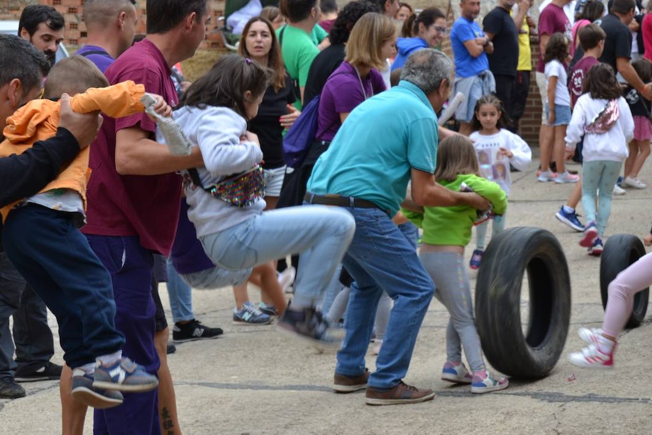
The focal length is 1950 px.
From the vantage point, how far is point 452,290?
11382 millimetres

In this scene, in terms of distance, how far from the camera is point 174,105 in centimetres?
789

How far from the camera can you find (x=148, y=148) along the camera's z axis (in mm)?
7305

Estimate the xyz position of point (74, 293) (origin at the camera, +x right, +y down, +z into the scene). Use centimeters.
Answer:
(-84, 25, 648)

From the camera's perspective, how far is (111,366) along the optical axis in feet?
21.6

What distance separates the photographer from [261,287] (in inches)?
463

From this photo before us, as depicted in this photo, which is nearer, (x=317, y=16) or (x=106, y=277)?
(x=106, y=277)

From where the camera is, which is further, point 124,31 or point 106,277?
point 124,31

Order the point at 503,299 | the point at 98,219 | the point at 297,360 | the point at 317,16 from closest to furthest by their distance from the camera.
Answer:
1. the point at 98,219
2. the point at 503,299
3. the point at 297,360
4. the point at 317,16

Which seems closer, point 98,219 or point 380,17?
point 98,219

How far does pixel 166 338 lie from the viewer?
8650 mm

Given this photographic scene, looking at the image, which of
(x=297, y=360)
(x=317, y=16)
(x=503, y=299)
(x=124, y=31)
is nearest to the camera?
(x=124, y=31)

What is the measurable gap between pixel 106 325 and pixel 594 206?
12.4m

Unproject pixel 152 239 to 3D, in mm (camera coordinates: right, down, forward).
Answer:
(-685, 88, 7669)

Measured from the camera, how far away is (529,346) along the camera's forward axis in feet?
39.7

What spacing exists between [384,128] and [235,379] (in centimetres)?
261

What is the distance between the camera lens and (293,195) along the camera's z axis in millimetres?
13704

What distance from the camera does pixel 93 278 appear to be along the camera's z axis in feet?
21.5

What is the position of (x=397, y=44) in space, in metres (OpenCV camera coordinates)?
(0.70, -1.69, 18.97)

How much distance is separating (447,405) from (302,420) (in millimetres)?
880

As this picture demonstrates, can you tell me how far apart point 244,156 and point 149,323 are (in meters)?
0.81

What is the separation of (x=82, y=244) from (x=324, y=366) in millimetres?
6430

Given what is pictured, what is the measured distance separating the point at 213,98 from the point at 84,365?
162cm
